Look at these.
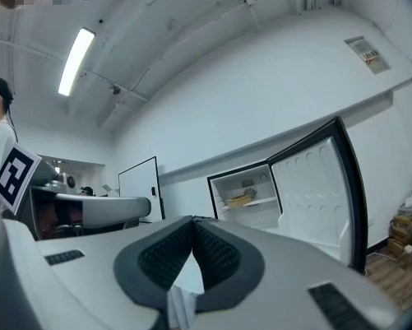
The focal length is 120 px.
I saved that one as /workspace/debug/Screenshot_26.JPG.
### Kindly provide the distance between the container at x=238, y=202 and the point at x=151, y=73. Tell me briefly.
Around 2.24 m.

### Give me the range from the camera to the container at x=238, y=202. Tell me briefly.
I'd estimate 0.74 m.

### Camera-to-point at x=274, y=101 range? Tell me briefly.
Maybe 1.07 m.

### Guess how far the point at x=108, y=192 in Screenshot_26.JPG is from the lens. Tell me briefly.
Its depth is about 2.55 m.

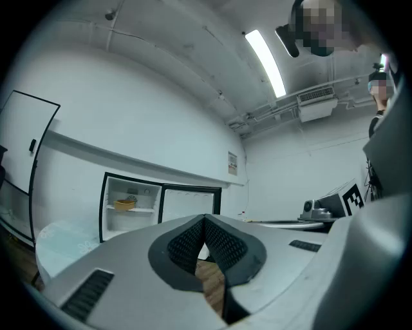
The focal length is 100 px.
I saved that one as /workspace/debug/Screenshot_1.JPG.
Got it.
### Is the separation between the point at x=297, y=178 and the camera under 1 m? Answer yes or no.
no

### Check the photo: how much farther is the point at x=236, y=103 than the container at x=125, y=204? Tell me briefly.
The point at x=236, y=103 sits 1.54 m further back.

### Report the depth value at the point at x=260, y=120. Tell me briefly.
It's 2.36 m away.

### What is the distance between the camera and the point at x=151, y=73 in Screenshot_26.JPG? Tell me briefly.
The depth is 1.63 m.

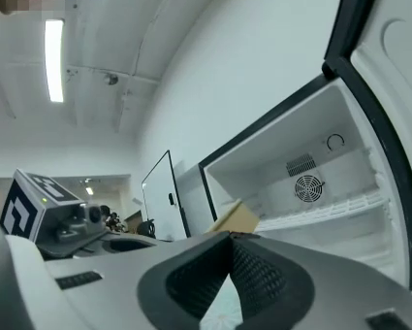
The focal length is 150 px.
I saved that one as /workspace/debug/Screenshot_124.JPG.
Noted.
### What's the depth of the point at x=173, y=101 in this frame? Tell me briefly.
The depth is 1.66 m.

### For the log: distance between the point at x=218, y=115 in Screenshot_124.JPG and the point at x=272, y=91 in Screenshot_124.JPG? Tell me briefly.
~0.44 m

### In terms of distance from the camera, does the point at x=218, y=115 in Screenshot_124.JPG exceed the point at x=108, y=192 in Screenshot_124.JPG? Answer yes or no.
no

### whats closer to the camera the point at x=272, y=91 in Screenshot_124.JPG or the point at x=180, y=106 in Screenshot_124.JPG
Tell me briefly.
I'd say the point at x=272, y=91 in Screenshot_124.JPG.

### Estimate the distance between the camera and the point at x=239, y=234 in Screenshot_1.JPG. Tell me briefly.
Approximately 0.06 m.

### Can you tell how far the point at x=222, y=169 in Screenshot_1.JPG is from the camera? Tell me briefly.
2.05 m, roughly.

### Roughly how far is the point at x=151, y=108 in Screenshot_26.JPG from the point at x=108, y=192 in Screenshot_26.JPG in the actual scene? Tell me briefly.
Just about 2.33 m.

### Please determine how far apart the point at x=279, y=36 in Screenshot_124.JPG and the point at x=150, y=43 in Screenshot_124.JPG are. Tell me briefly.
1.66 m or so.

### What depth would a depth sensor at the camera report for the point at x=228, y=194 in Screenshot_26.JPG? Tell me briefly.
I'd estimate 0.96 m.

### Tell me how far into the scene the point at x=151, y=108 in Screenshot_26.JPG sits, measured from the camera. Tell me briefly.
Roughly 2.03 m.

